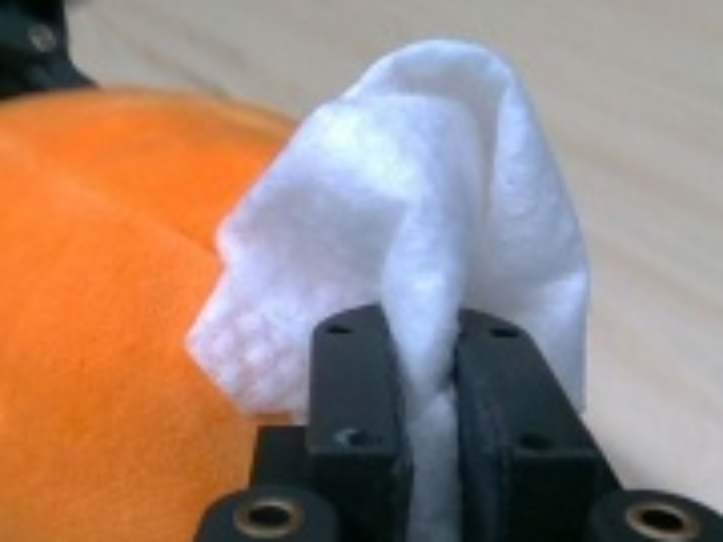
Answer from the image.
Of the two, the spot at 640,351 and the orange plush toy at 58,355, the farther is the spot at 640,351.
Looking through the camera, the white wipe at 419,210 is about 10 centimeters away.
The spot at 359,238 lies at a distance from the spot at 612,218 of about 19 centimeters.
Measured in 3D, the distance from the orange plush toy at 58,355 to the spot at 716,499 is 16 centimeters.
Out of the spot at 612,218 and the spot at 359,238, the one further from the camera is the spot at 612,218.
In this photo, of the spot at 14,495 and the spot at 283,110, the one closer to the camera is the spot at 14,495.
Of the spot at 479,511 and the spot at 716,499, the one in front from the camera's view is the spot at 479,511.
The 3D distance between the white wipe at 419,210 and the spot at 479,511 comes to 4 centimeters.
